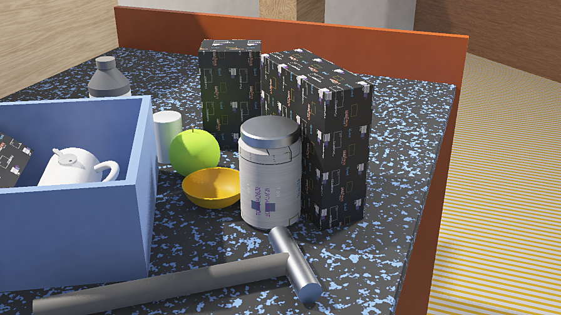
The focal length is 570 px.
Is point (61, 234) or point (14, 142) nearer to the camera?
point (61, 234)

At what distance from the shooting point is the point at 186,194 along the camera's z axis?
73.9 centimetres

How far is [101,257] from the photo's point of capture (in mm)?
604

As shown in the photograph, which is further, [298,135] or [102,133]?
[102,133]

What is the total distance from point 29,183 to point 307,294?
461 mm

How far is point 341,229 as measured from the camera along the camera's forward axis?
2.338ft

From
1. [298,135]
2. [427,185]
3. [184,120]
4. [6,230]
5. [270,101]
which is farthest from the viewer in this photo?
[184,120]

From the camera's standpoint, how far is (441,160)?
128.2cm

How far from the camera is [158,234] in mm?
702

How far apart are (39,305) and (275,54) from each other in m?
0.419

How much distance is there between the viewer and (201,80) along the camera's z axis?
86.7 cm

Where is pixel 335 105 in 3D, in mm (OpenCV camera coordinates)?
(62, -59, 637)

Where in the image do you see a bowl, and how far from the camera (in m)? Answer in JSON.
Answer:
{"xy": [213, 187], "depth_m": 0.794}

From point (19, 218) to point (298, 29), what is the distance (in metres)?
0.838

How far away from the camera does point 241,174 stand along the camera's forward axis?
0.691 metres

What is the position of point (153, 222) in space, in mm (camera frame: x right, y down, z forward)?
(-163, 84, 725)

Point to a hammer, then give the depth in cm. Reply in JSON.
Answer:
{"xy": [193, 282], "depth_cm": 58.9}

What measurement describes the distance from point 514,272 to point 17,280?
75.62 inches

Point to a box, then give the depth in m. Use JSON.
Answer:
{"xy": [230, 87], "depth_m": 0.871}

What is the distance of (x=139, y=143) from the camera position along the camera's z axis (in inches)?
25.89
